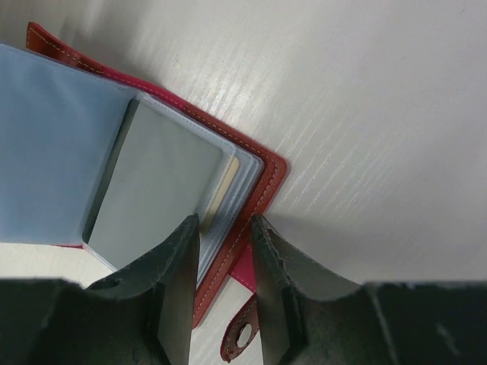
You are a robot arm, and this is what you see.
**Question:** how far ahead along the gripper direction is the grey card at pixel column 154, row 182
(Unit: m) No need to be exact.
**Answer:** About 0.02 metres.

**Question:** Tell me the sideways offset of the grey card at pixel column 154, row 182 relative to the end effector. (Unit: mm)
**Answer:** Left by 34 millimetres.

